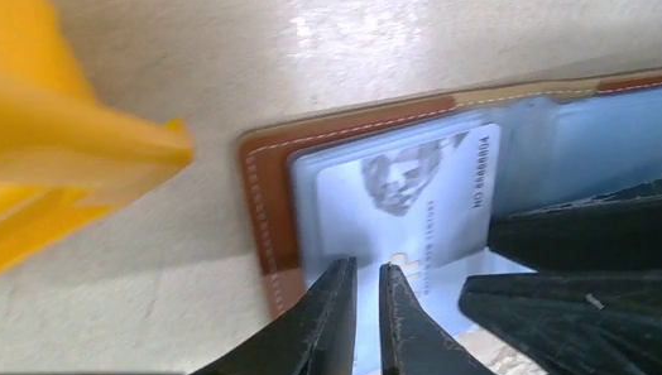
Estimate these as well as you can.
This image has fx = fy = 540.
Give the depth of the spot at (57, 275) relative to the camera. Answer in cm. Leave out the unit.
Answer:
14.3
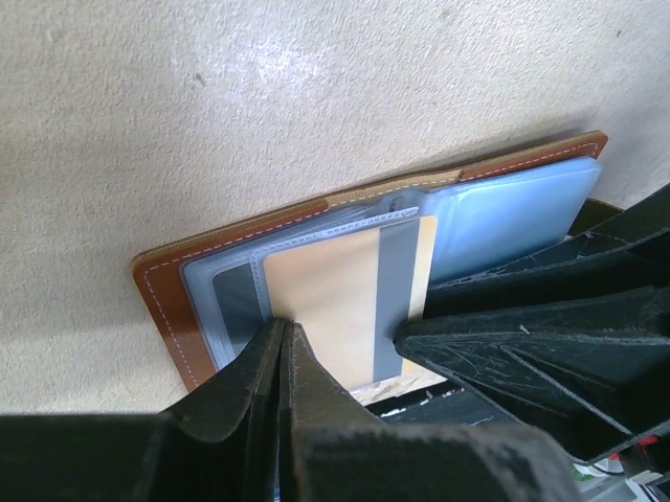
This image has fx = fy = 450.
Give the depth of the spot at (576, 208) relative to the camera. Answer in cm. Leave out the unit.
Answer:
17.2
